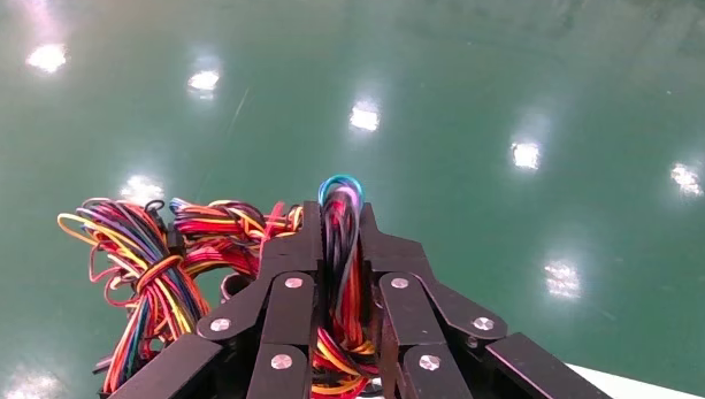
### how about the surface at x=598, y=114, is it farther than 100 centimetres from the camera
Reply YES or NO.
YES

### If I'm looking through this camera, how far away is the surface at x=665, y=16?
Approximately 335 centimetres

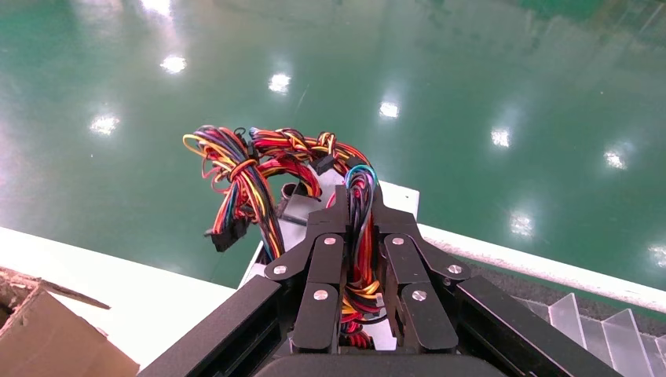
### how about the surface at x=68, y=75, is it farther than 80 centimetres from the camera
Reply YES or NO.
YES

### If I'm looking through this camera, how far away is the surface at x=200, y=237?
Approximately 136 centimetres

